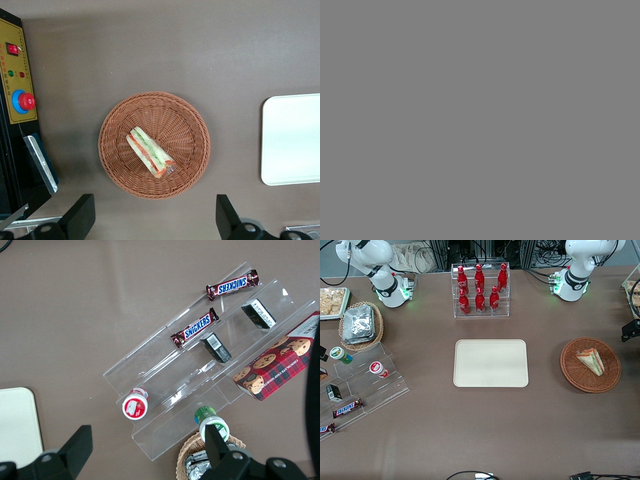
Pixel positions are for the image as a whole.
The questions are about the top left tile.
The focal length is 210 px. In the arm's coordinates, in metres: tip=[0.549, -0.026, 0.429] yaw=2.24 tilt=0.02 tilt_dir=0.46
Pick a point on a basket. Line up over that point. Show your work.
Basket: at (187, 114)
Going straight down, the gripper lands at: (167, 123)
Offset right in the picture: about 0.053 m
Offset up in the picture: about 0.025 m
Picture right, in the arm's axes = (cos(yaw), sin(yaw)) = (cos(2.24), sin(2.24)) = (-0.620, 0.784)
Picture up, in the arm's axes = (-sin(yaw), cos(yaw)) = (-0.784, -0.620)
Move = offset right * picture right + offset up * picture up = 0.053 * (-0.620, 0.784) + 0.025 * (-0.784, -0.620) = (-0.052, 0.026) m
Goal = tip + move = (0.549, -0.026) + (-0.052, 0.026) = (0.497, 0.000) m
Length of the move = sqrt((-0.052)^2 + 0.026^2) = 0.058 m
Lined up already (within 0.02 m)? 0.058 >= 0.02, so no
